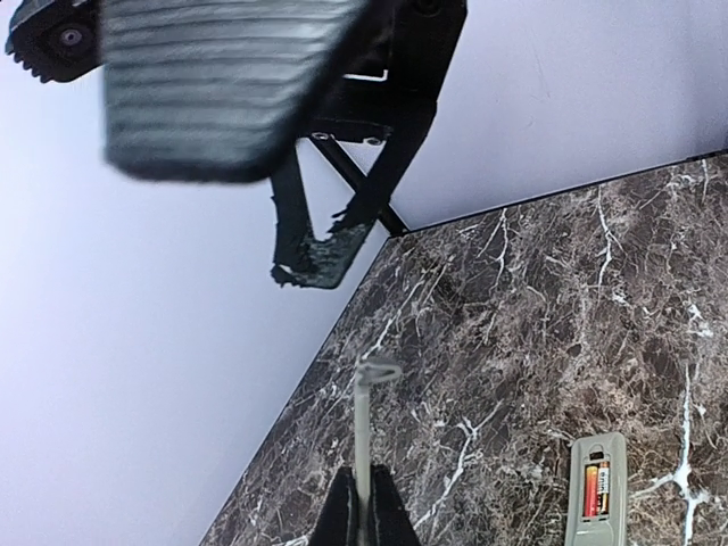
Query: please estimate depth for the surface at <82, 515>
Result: 42.8 cm
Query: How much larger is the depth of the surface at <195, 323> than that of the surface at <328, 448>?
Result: 10.7 cm
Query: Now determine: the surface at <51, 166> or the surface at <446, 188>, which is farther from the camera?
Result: The surface at <446, 188>
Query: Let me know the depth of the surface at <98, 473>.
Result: 46.3 cm
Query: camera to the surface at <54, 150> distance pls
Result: 48.0 cm
